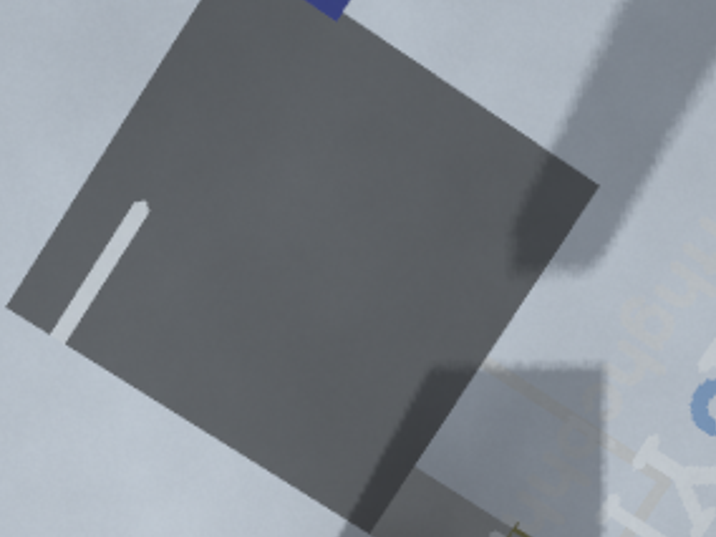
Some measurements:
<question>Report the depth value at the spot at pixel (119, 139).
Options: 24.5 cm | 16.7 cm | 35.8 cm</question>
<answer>16.7 cm</answer>
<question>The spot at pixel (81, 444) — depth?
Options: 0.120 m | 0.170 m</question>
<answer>0.170 m</answer>
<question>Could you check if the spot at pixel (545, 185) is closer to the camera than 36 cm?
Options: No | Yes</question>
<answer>Yes</answer>
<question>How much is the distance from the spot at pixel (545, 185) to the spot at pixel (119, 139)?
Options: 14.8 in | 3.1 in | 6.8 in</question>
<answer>3.1 in</answer>
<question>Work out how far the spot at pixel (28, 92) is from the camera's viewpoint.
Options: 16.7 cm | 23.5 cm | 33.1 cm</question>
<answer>16.7 cm</answer>
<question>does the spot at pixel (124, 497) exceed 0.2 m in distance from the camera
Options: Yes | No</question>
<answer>No</answer>
